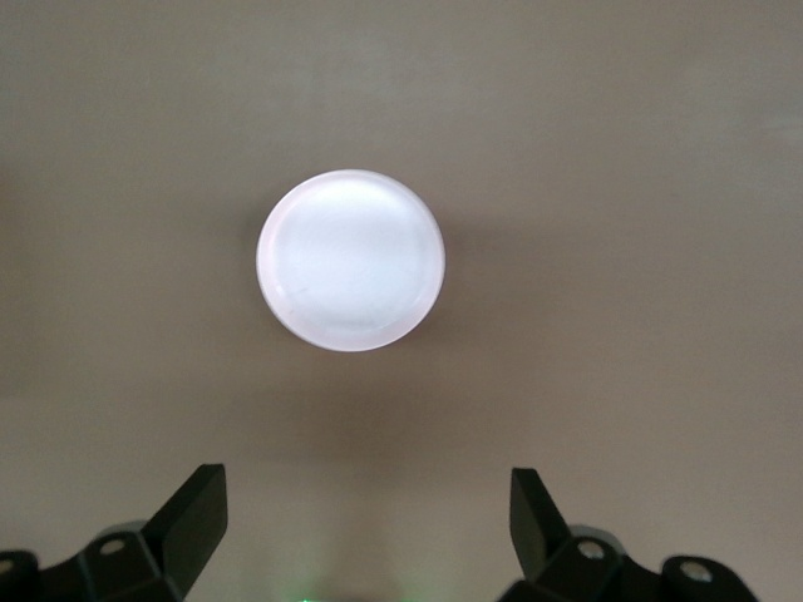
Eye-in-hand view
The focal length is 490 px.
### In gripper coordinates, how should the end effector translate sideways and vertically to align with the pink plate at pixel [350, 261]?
left: 4 cm and up: 6 cm

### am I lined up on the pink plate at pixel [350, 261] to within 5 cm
no

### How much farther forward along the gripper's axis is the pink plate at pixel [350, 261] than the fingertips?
35 cm

